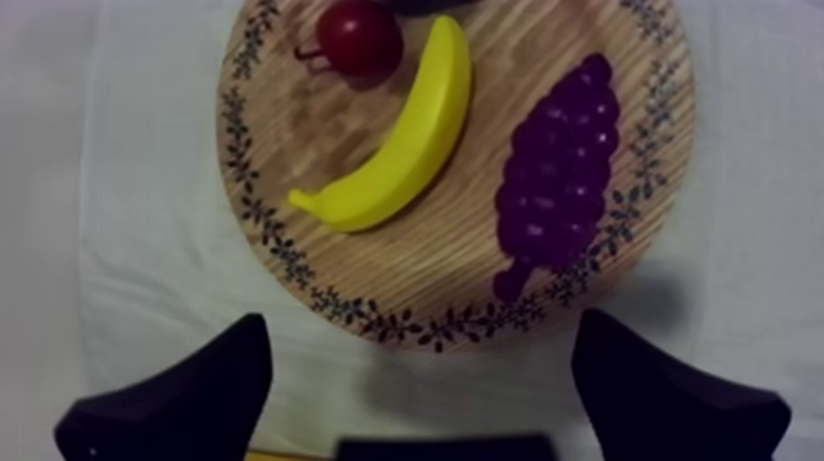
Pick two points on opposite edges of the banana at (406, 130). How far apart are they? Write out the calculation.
Real span ≈ 13.2 cm
Edges: (327, 225), (469, 57)
Span in pixels = √((469 − 327)² + (225 − 57)²) = 220 px
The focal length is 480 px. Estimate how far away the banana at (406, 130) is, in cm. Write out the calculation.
Distance from the camera = focal length × real span ÷ span in pixels = 480 × 13.2 ÷ 220 = 28.8 cm
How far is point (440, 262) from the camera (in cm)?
29.7
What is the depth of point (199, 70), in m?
0.355
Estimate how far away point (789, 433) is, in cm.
22.6
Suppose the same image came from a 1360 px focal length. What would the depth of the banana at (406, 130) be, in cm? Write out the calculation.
Distance from the camera = focal length × real span ÷ span in pixels = 1360 × 13.2 ÷ 220 = 81.6 cm
